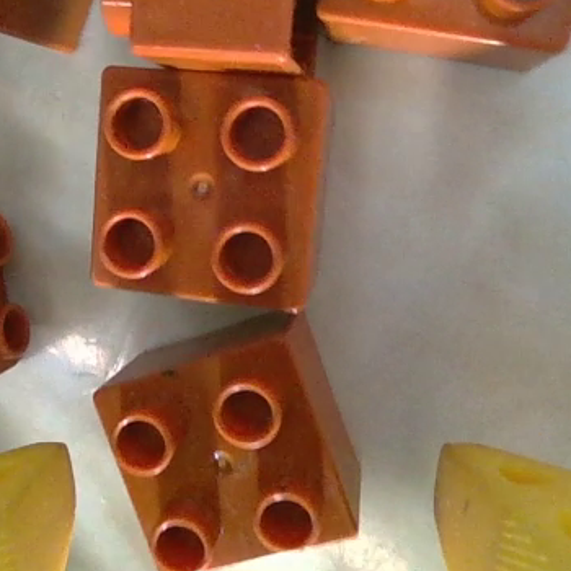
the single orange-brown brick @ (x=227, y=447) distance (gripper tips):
0.006 m
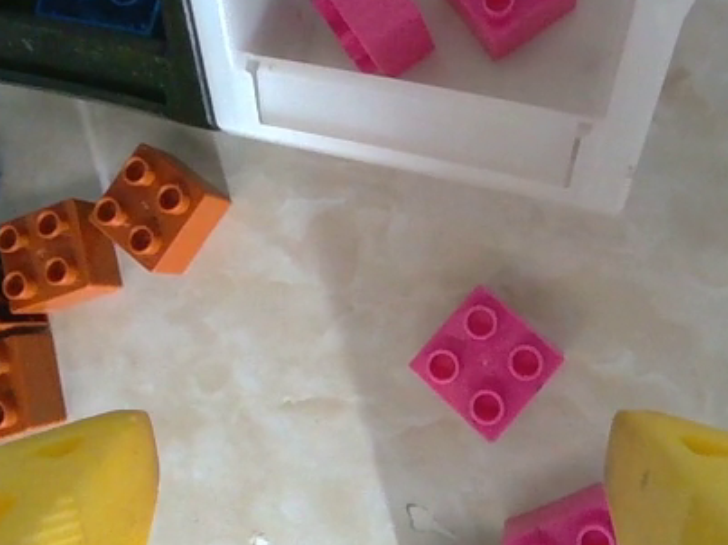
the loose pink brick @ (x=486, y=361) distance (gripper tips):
0.112 m
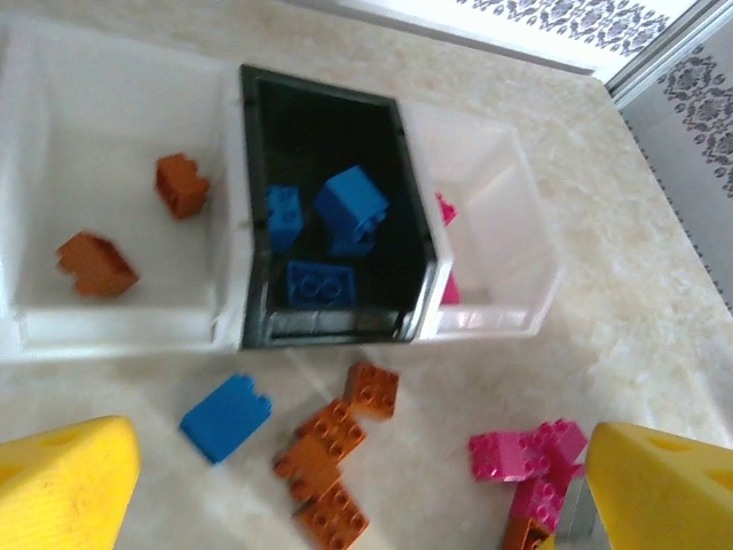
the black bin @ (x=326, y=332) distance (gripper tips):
0.198 m
